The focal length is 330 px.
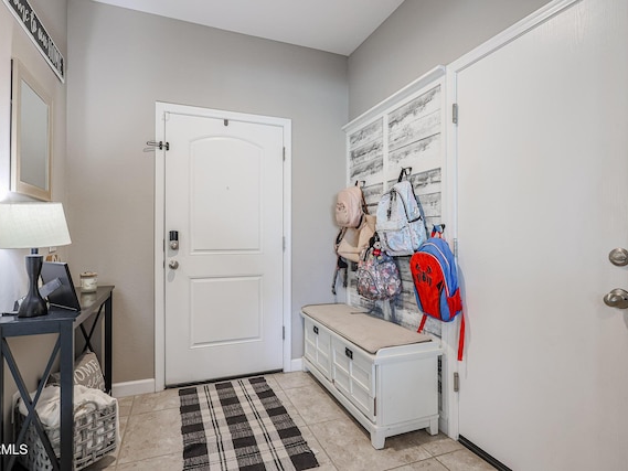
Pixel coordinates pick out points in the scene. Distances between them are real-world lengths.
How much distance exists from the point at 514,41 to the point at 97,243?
8.73 feet

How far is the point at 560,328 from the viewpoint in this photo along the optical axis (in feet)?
4.44

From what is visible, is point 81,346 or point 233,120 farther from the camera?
point 233,120

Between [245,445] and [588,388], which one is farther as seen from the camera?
[245,445]

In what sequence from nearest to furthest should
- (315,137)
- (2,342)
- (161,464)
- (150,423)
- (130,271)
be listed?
(2,342) < (161,464) < (150,423) < (130,271) < (315,137)

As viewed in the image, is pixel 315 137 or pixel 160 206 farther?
pixel 315 137

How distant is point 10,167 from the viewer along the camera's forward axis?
138 centimetres

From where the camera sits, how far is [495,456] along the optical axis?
5.33 ft

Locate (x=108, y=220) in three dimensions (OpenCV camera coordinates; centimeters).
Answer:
(-143, -11, 222)

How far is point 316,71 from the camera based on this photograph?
9.35 feet

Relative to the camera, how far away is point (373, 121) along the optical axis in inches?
99.3

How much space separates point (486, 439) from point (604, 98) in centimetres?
158

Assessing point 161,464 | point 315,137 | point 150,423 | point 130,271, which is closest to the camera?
point 161,464

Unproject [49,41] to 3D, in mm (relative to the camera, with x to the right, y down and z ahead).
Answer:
(-1507, -1104, 1798)

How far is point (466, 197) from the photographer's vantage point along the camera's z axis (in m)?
1.77

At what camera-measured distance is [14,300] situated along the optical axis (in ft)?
4.75

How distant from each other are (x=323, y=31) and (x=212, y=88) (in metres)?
0.99

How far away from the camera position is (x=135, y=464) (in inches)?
61.8

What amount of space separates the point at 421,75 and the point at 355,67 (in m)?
0.93

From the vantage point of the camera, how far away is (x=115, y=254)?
2.23 meters

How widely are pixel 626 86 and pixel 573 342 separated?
94 centimetres

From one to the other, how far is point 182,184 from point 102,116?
0.69 metres

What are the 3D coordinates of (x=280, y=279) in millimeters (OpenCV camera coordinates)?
(-281, 368, 2723)
